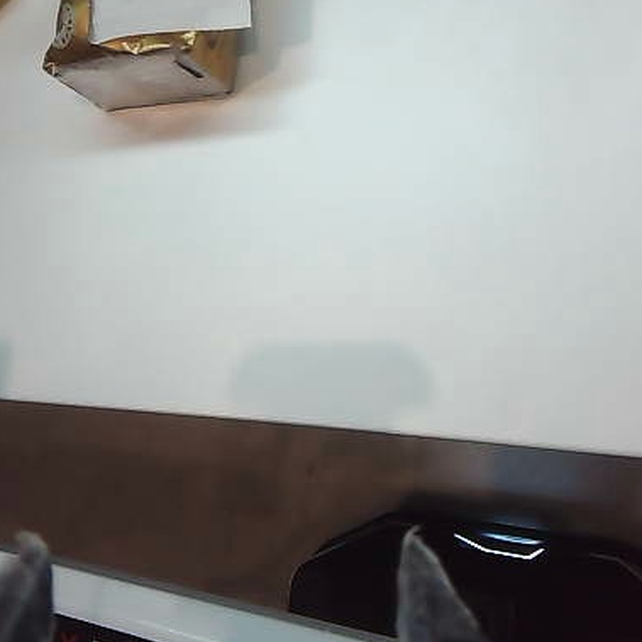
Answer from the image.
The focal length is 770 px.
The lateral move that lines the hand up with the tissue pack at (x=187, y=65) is 5.7 cm to the left.
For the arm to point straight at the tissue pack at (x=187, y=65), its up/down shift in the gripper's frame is 4.6 cm down.
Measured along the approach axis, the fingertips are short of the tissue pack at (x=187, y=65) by 33.0 cm.
